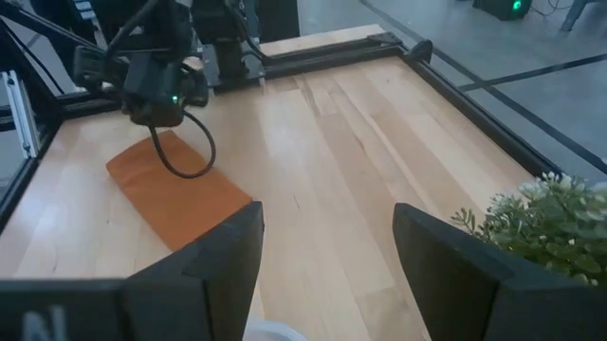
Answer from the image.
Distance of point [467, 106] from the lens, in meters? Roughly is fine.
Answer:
about 0.51 meters
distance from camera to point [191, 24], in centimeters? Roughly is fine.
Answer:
about 36 centimeters
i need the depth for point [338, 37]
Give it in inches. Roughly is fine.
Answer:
about 30 inches
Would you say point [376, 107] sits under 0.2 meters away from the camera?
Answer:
nope
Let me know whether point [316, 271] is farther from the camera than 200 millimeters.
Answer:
yep
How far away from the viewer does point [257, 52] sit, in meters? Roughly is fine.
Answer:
about 0.66 meters
